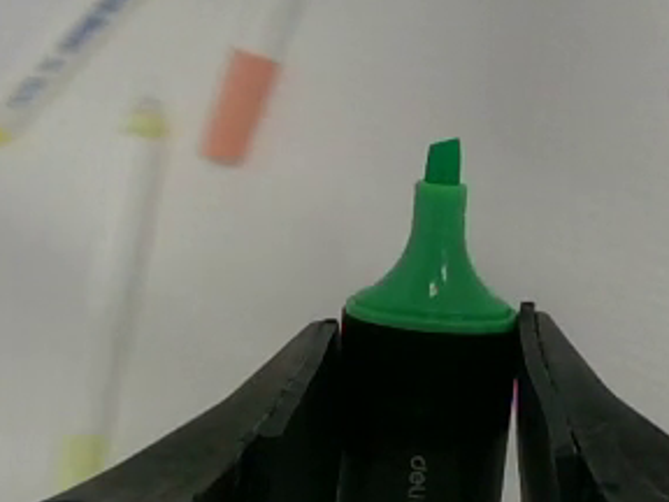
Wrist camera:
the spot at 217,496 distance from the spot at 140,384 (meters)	0.20
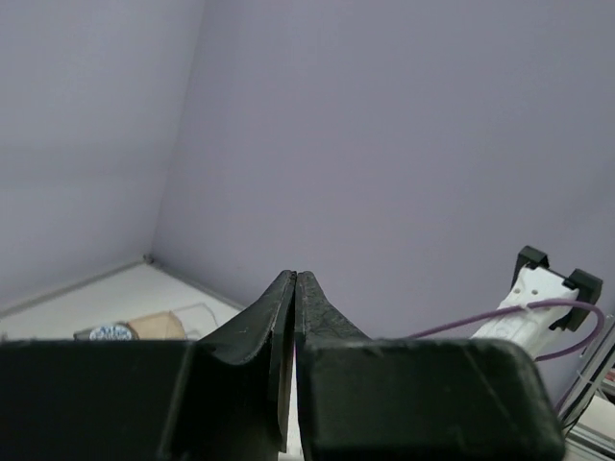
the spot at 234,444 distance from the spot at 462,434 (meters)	0.04
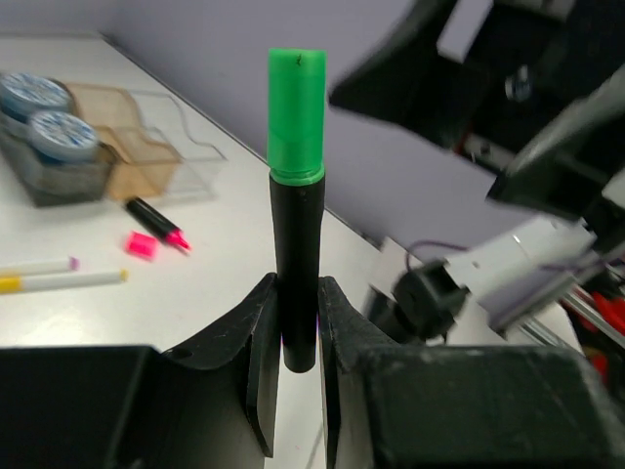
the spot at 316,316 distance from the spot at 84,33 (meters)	0.88
